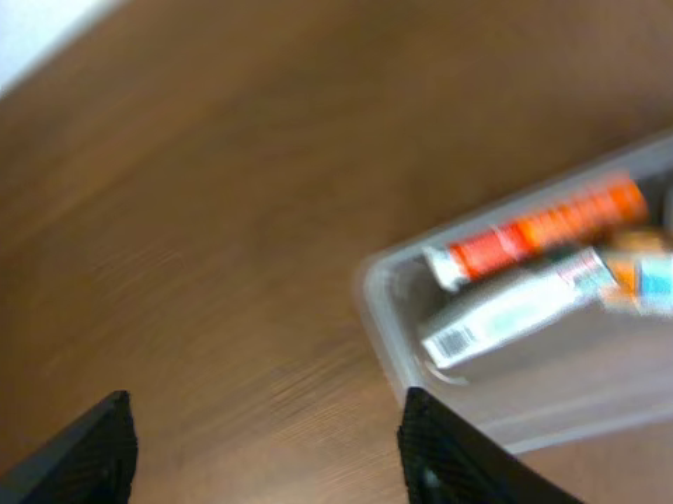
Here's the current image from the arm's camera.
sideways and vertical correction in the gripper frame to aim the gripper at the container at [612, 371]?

Right: 9.7 inches, down: 5.9 inches.

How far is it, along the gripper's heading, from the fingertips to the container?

7.3 inches.

